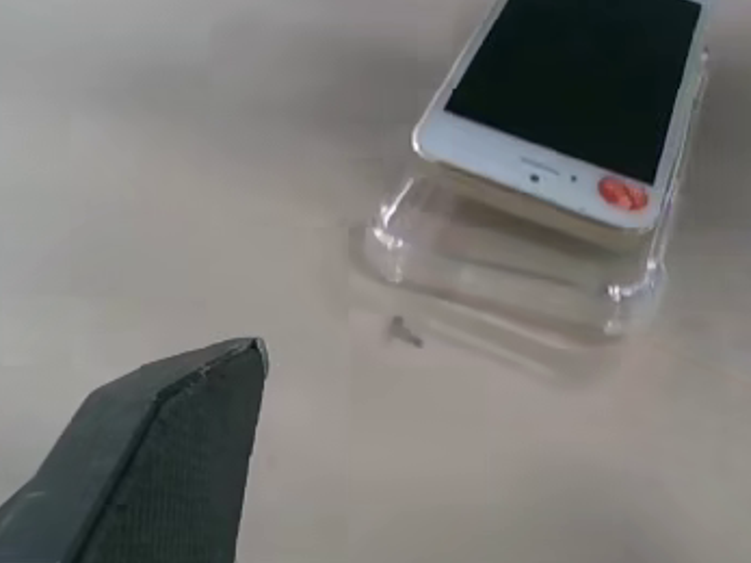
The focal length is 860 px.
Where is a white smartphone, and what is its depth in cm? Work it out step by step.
Pixel: (561, 113)
Endpoints: (467, 44), (689, 125)
Size in the image = sqrt((689 - 467)^2 + (125 - 44)^2) = 236 px
Real size ≈ 5.5 cm
Depth = focal length * real size / size in the image = 860 * 5.5 / 236 = 20.0 cm
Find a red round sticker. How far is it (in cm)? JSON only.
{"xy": [624, 195], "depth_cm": 17.7}
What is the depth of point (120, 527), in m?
0.06
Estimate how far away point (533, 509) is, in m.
0.14
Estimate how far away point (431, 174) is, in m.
0.18
